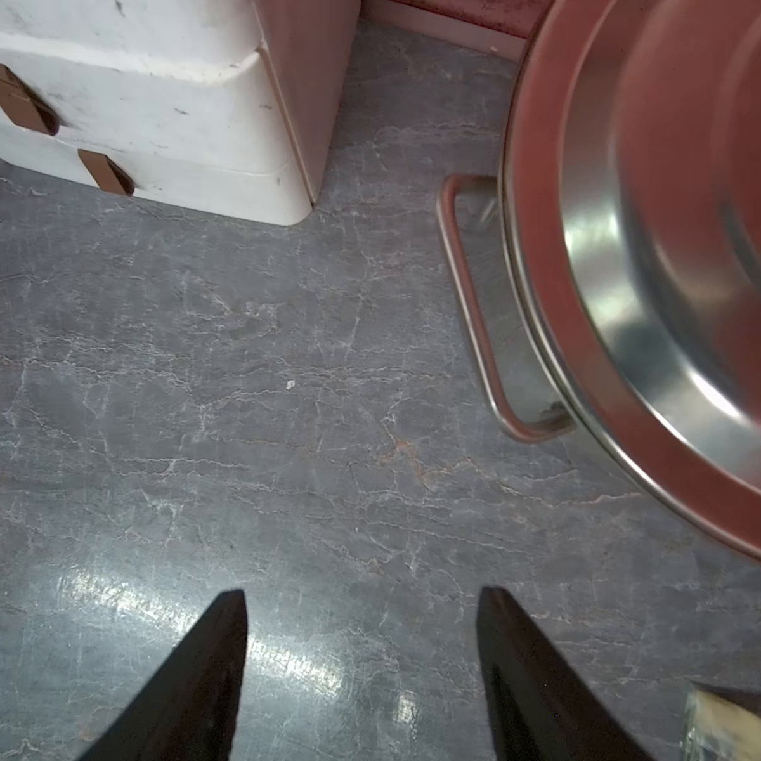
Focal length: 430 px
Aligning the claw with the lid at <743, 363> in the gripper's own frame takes 129 millimeters right and 27 millimeters up.
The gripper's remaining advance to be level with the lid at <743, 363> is 67 millimeters.
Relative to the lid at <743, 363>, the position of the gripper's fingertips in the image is lower.
